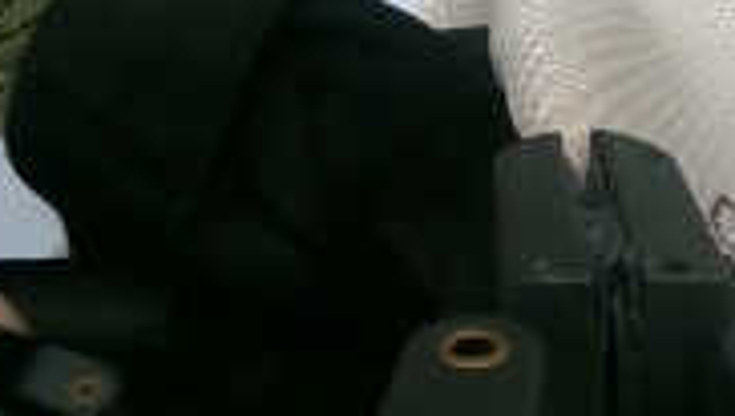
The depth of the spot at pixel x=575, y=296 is 3.1 inches.
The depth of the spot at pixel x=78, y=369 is 6.2 inches.
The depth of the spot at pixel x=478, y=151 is 6.8 inches.
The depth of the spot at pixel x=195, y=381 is 7.0 inches.
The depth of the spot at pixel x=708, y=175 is 7.4 inches.
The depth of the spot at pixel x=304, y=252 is 7.1 inches.
